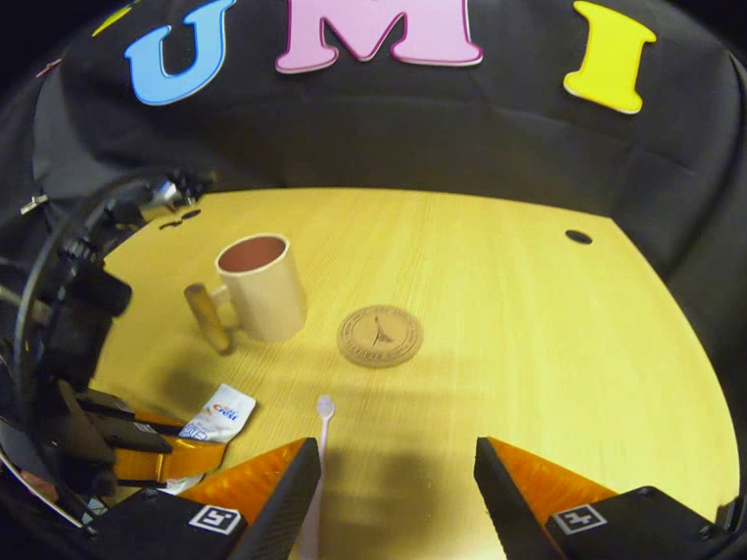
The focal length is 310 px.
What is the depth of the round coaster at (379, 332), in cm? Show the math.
Actual size ~ 8.0 cm
Opposite edges: (338, 336), (422, 336)
Apparent size = 422 - 338 = 84 px
Depth = focal length * actual size / apparent size = 310 * 8.0 / 84 = 29.5 cm
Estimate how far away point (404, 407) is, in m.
0.232
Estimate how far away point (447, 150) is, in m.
0.526
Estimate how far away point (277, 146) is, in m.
0.556
